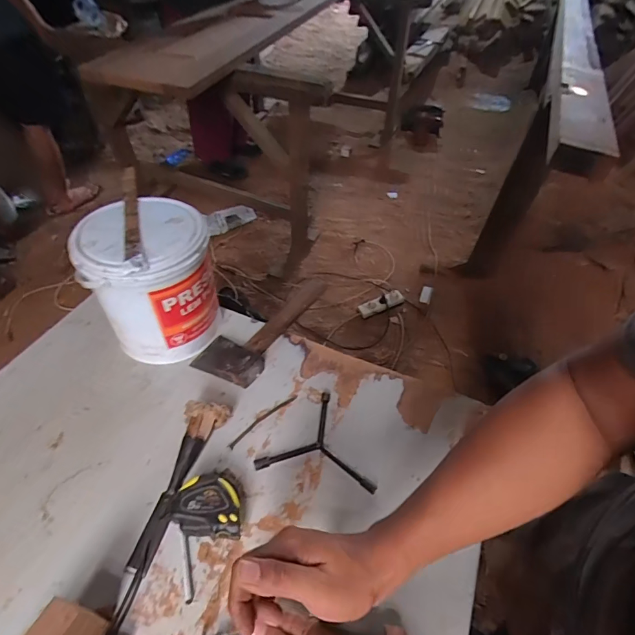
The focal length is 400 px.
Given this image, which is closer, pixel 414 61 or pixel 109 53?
pixel 109 53

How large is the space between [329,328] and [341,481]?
1085mm

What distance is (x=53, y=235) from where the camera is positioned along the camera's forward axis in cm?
195.1

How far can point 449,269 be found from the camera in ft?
5.54

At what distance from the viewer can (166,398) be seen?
0.61 metres

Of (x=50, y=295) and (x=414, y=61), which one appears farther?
(x=414, y=61)

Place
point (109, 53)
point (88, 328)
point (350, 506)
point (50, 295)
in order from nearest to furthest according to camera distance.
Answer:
point (350, 506), point (88, 328), point (109, 53), point (50, 295)

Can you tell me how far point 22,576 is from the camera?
0.45 m

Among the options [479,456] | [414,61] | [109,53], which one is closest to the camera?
[479,456]

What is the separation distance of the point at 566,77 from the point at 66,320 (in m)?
1.15

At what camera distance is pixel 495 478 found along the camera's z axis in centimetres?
34.6

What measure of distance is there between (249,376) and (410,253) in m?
1.41

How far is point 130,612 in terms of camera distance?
0.43 m

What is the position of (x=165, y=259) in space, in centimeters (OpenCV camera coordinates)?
(-19.6, -7.4, 51.6)

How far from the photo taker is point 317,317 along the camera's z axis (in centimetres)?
170.0

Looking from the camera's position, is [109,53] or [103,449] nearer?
[103,449]

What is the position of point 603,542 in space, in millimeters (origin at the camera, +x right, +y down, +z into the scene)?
(282, 222, 396)

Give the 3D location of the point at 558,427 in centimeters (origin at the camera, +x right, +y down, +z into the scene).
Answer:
(20.2, 9.2, 33.7)

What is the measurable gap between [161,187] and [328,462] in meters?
1.68

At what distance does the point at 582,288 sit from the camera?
1.50 m

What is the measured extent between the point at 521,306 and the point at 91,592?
158.3cm

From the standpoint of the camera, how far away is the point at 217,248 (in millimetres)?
1967

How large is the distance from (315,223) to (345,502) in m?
1.59
